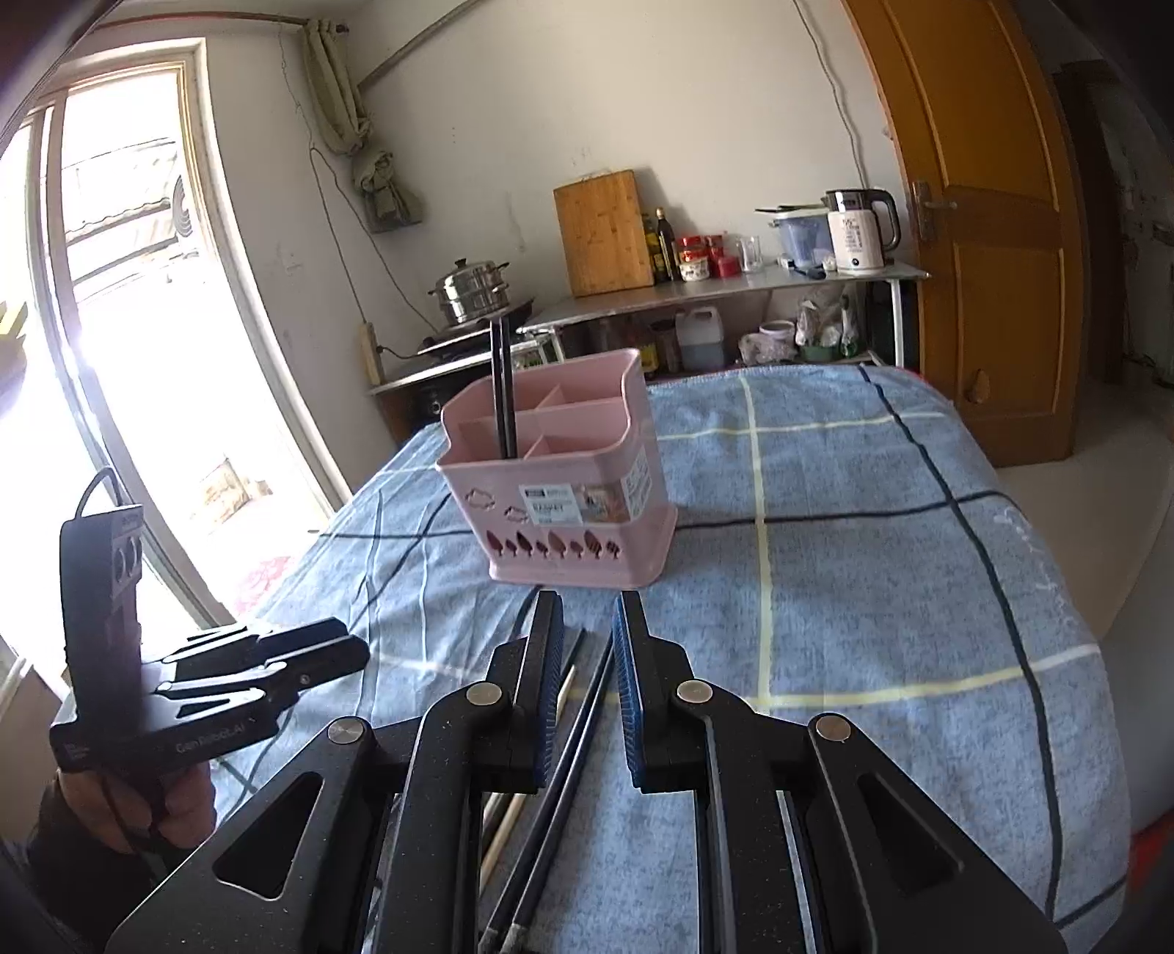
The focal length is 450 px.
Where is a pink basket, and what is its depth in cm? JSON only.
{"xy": [580, 511], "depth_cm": 28.9}
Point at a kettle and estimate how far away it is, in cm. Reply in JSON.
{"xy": [853, 223], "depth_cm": 83.9}
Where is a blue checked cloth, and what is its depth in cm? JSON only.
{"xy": [853, 564], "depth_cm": 25.4}
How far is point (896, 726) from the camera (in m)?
0.16
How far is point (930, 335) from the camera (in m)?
0.99
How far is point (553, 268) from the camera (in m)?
1.56
